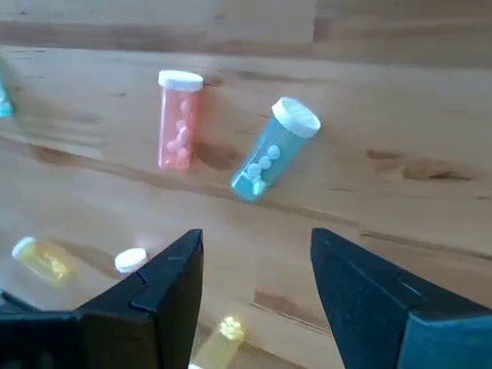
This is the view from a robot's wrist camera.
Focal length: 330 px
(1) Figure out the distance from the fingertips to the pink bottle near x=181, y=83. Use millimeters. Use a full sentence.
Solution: The distance separating the pink bottle near x=181, y=83 from the fingertips is 130mm.
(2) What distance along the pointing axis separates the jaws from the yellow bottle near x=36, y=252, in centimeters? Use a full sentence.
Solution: The forward distance from the fingertips along the gripper's pointing direction to the yellow bottle near x=36, y=252 is 21.7cm.
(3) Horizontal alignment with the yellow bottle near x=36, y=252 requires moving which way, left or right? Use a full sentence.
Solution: In the photo, the yellow bottle near x=36, y=252 is found to the left of the gripper.
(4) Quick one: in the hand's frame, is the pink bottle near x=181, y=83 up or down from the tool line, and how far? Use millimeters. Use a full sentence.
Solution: The up/down move of the end effector in its own frame that lines it up with the pink bottle near x=181, y=83 is 42mm up.
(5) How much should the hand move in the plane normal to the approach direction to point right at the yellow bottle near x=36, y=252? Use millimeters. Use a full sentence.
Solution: To center the yellow bottle near x=36, y=252 on the tool axis, the gripper moves 226mm left and 142mm down.
